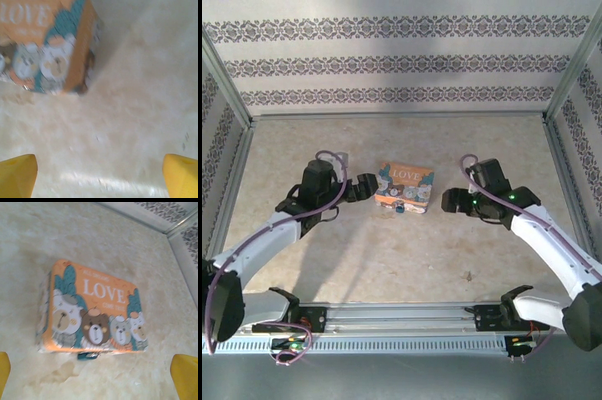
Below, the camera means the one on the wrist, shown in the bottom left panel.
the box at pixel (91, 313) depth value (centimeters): 23.3
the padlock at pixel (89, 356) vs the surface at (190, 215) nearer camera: padlock at pixel (89, 356)
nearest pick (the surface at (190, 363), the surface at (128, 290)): surface at (190, 363)
